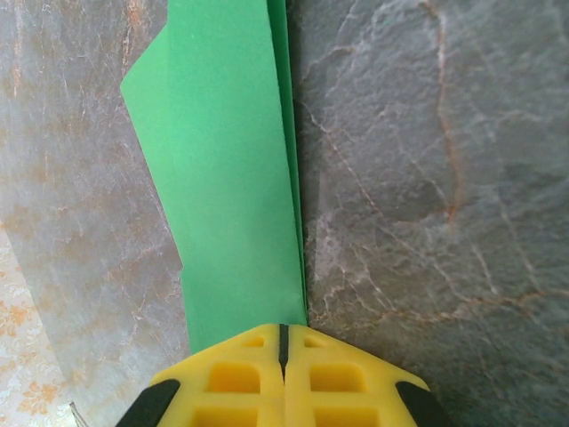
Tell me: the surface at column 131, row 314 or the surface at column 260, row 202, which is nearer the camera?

The surface at column 260, row 202

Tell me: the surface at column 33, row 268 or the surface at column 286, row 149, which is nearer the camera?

The surface at column 286, row 149

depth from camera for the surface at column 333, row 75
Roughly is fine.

6 centimetres

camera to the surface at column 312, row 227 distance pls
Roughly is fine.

8 centimetres

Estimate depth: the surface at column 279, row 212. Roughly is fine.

8 centimetres

